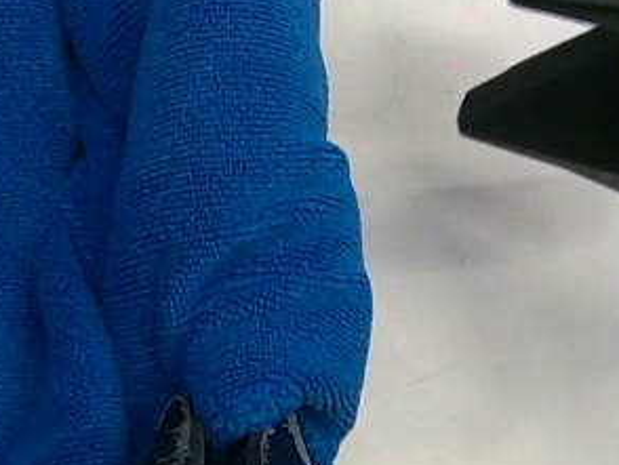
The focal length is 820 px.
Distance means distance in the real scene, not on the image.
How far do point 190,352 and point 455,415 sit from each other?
0.412ft

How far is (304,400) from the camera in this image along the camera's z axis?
0.128 m

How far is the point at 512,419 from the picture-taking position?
0.828 ft

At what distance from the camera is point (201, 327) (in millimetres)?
133

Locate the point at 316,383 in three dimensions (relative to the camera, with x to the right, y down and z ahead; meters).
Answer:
(0.001, 0.024, 0.130)

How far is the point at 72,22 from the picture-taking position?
169 mm

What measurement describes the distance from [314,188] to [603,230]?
0.226 meters

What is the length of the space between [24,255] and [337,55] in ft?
0.444

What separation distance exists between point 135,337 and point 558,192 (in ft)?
0.734

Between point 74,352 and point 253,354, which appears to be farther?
point 74,352

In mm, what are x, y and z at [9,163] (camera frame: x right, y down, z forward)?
(-60, -14, 164)

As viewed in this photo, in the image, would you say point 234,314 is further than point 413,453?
No

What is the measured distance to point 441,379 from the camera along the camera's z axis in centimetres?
23.7

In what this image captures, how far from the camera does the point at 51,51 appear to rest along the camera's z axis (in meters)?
0.173

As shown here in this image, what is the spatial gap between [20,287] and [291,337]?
0.059 metres

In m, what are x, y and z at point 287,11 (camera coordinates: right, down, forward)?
(-0.004, -0.041, 0.154)

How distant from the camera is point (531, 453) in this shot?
9.94 inches

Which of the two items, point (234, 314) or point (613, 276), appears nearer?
point (234, 314)

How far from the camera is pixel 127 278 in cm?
14.2

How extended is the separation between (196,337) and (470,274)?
151mm

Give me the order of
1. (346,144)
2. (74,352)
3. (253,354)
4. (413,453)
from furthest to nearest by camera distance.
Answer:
1. (346,144)
2. (413,453)
3. (74,352)
4. (253,354)

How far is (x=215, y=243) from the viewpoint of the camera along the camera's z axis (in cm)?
13.7

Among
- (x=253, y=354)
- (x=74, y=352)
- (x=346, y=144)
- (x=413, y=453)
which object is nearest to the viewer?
(x=253, y=354)
